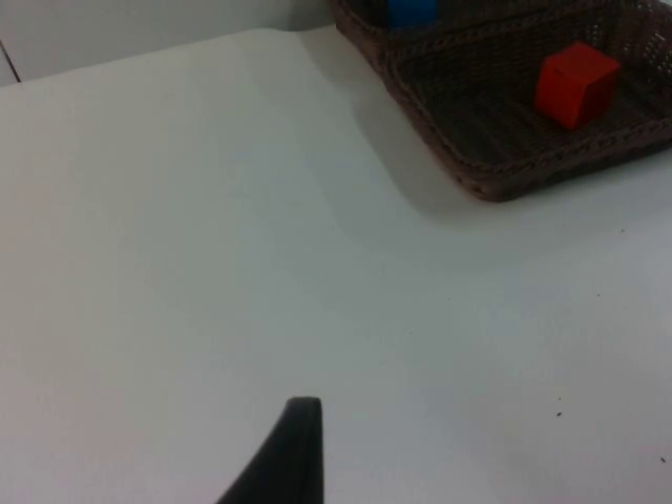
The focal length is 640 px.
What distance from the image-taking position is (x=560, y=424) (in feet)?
1.379

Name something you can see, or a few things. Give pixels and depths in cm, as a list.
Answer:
- red cube [574,85]: 55.8 cm

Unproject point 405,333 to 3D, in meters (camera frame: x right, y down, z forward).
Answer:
(0.048, 0.051, 0.471)

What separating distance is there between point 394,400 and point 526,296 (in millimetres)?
134

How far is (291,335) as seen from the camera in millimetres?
474

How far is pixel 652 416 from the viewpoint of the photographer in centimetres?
42.2

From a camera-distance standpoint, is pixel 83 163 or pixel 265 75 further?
pixel 265 75

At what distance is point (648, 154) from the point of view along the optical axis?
563mm

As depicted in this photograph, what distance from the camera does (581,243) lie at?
1.703 ft

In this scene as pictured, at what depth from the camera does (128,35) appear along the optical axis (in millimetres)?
701

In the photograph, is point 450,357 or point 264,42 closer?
point 450,357

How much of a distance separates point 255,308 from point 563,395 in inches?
8.97

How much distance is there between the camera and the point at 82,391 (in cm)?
45.0

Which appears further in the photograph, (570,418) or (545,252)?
(545,252)

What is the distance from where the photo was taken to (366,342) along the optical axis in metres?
0.467

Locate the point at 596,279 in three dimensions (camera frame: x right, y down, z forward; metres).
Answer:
(0.196, 0.012, 0.494)

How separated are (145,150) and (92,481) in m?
0.323

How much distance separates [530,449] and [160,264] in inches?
12.30
